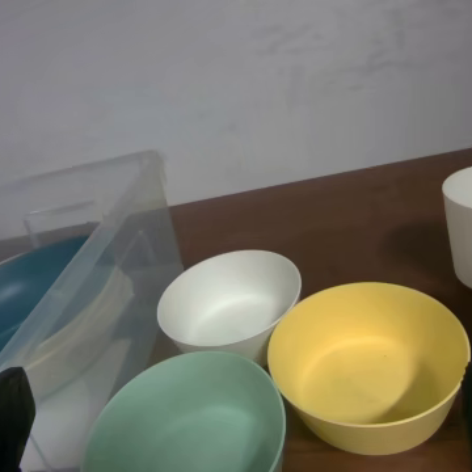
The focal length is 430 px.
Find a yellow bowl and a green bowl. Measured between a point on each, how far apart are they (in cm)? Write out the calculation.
Yellow bowl: pixel (369, 345), depth ≈ 31.7 cm
Green bowl: pixel (192, 420), depth ≈ 29.6 cm
Offset in the image plane ≈ 13.8 cm
Depth offset = 31.7 - 29.6 = 2.1 cm
Straight-line distance = √(offset in the image plane² + depth offset²) = √(13.8² + 2.1²) = 14.0 cm
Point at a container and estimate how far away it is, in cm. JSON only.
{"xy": [80, 341], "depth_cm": 27.8}
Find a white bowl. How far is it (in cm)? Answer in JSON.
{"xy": [223, 303], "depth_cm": 40.1}
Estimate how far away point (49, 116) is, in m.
0.60
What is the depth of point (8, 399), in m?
0.09
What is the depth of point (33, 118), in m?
0.61
